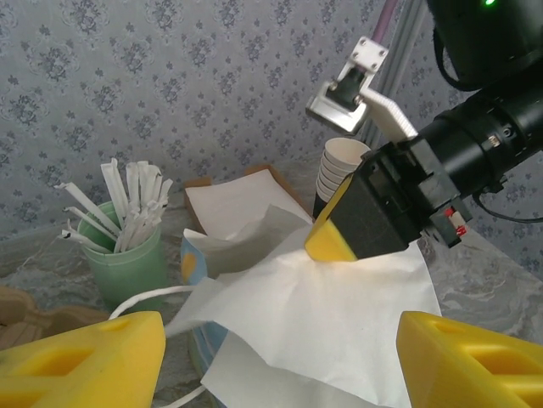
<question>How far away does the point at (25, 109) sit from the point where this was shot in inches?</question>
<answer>Close to 20.2 inches.</answer>
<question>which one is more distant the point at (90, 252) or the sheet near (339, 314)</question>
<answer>Farther: the point at (90, 252)</answer>
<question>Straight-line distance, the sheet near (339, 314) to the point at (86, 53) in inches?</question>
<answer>That's roughly 21.4 inches.</answer>
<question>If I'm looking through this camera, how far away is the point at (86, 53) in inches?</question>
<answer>20.2 inches or so.</answer>
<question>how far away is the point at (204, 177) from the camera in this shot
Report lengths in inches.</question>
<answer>Maybe 31.4 inches.</answer>
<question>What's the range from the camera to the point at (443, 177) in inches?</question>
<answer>Its depth is about 7.4 inches.</answer>
